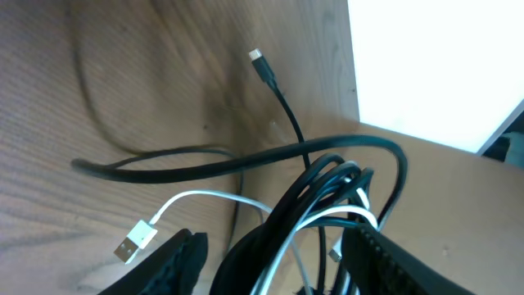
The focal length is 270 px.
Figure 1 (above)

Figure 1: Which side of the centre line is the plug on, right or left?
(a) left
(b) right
a
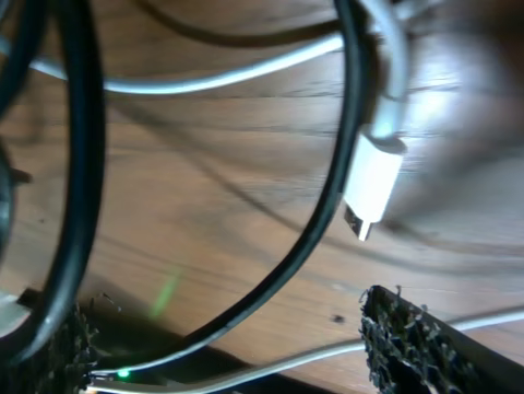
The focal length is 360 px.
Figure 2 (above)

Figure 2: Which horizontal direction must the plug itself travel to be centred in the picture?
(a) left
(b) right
a
